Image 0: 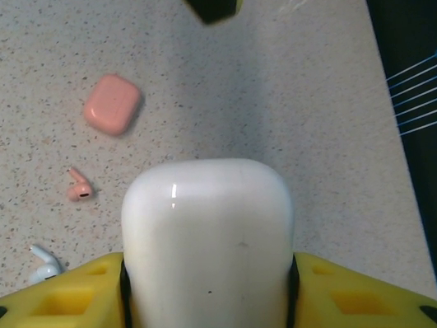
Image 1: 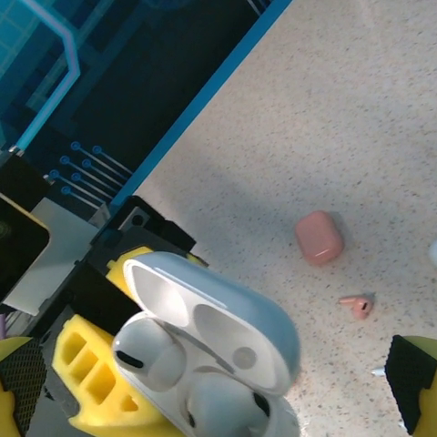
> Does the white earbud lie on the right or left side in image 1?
left
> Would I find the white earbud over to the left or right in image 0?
left
